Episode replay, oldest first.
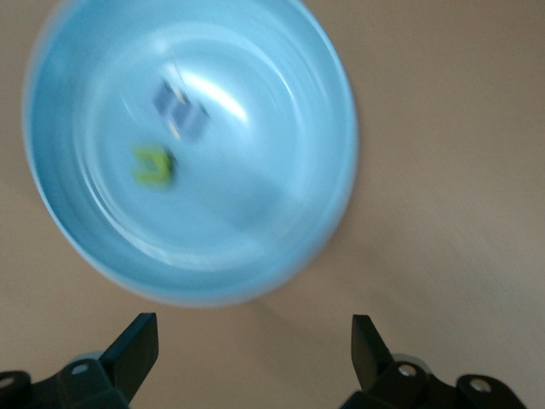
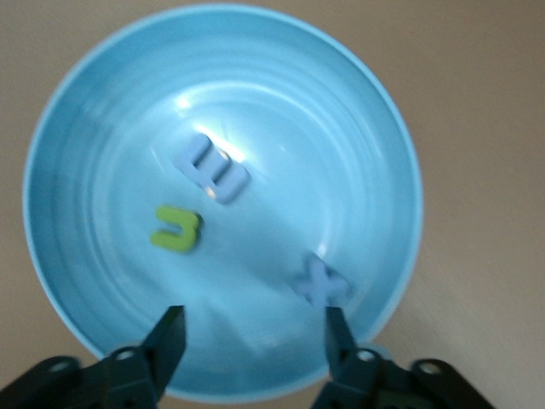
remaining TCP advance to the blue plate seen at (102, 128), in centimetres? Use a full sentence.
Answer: The forward distance from the fingertips along the approach axis to the blue plate seen at (102, 128) is 1.6cm.
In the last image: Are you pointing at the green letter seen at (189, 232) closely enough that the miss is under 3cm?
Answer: Nope.
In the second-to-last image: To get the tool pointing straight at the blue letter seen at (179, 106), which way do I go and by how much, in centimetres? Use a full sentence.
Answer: Centering the claw on the blue letter seen at (179, 106) means moving it 4.9cm to the left and 12.1cm up.
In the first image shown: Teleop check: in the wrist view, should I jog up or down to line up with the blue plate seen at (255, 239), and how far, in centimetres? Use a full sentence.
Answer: The up/down offset of the blue plate seen at (255, 239) from the tool axis, in the end effector's frame, is 3.8cm up.
